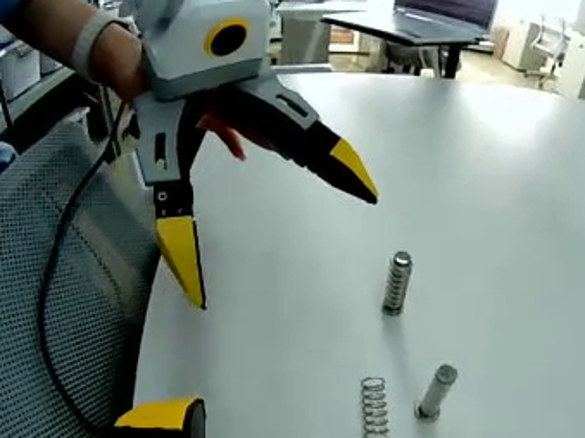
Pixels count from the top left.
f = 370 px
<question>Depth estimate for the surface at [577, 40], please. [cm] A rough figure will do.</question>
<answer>Approx. 251 centimeters</answer>
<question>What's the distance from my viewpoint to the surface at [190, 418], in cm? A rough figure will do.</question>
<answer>Approx. 10 centimeters</answer>
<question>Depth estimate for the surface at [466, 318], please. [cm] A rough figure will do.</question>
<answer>Approx. 26 centimeters</answer>
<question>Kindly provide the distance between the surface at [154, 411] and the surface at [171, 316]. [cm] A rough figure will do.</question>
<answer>Approx. 19 centimeters</answer>
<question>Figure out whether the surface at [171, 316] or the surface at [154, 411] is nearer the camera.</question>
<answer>The surface at [154, 411]</answer>
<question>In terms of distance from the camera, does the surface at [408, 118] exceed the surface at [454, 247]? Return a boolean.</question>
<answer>True</answer>
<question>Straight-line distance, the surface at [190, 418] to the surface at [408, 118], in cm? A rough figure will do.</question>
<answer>Approx. 56 centimeters</answer>
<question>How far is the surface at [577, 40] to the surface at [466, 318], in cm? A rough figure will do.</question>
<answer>Approx. 392 centimeters</answer>
